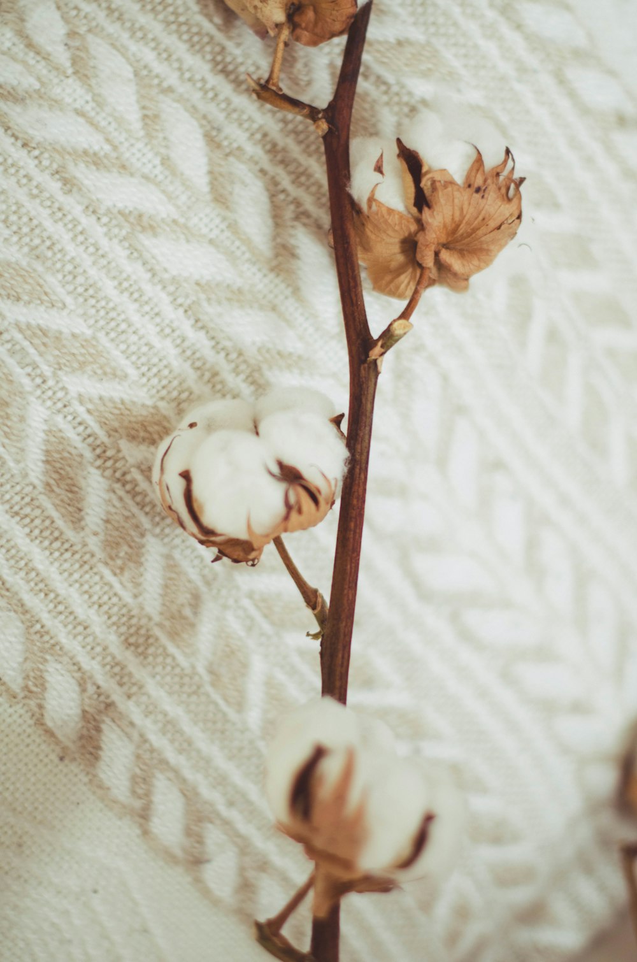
Question: What is the Euclidean distance between the main stem located at x=358, y=413 and point x=127, y=735? No need to be exact.
Answer: 14 cm

Question: which one closer to camera, point x=127, y=735 or the main stem located at x=358, y=413?
Answer: The main stem located at x=358, y=413

Question: What's the distance from my viewpoint to the dried husk located at x=440, y=225? No need to be exact.
Answer: 20 cm

Question: What's the z-distance of point x=367, y=353 from the camera? No need to be exact.
Answer: 20 cm

Question: Based on this photo, what's the distance between the dried husk located at x=440, y=225 and point x=255, y=137? No need to be exact.
Answer: 8 cm

Question: Say how far point x=367, y=353 is from point x=385, y=424. No need to be exact.
Answer: 6 cm

Question: Guess how far point x=255, y=137 is from the lens. No need to be exact.
Answer: 24 cm

Question: Give me the range from the camera to point x=385, y=424. No need to be exact.
Answer: 26 cm

